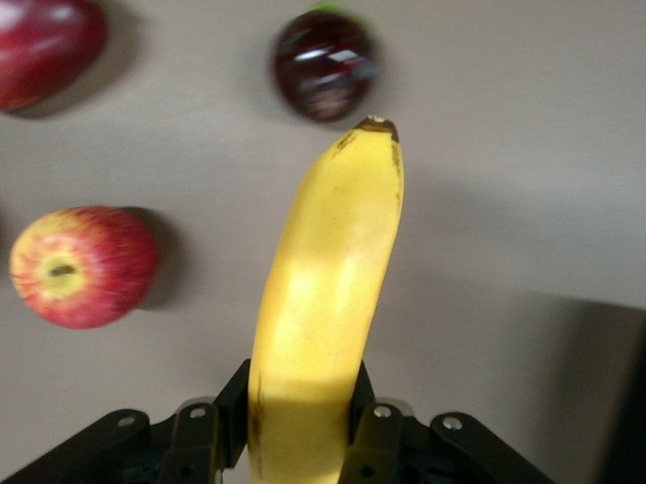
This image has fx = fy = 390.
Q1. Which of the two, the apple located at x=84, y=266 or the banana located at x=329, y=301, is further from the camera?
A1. The apple is the farther one.

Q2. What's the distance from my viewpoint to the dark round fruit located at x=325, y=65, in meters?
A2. Approximately 0.207m.

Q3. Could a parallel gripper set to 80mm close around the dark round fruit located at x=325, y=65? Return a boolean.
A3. True

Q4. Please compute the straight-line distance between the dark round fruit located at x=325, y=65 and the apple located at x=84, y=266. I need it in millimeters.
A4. Straight line: 171mm.

